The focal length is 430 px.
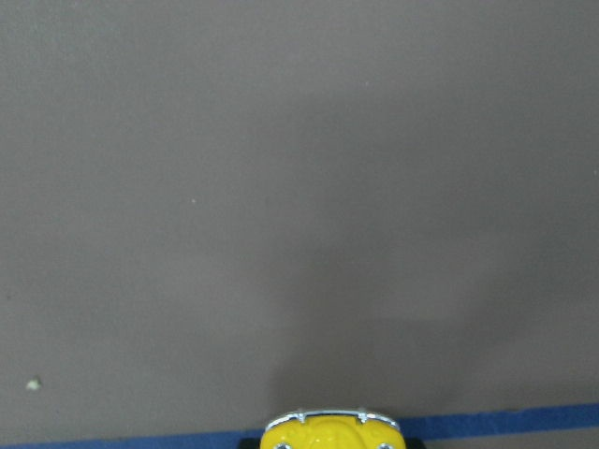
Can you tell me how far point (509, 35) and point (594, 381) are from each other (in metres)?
0.140

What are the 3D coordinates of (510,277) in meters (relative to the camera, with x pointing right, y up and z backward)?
(0.081, -0.020, -0.168)

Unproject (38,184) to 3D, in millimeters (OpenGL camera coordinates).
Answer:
(-93, 15, -154)

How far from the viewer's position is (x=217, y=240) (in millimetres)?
160

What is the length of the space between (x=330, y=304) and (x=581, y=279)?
0.099 meters

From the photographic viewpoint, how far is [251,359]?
164mm

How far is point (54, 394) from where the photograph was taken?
6.31 inches

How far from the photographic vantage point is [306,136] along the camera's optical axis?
0.521ft

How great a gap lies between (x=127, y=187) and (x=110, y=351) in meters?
0.061

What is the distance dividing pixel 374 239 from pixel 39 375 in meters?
0.134

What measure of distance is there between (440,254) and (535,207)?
0.135 ft

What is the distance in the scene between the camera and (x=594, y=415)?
6.86 inches

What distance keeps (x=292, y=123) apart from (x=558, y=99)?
0.101 meters

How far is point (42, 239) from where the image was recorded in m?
0.156

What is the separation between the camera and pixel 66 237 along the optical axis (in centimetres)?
15.6

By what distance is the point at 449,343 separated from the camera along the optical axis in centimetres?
16.8

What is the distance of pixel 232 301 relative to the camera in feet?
0.531

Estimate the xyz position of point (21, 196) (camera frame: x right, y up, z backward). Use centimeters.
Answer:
(-9.9, 1.0, -15.4)
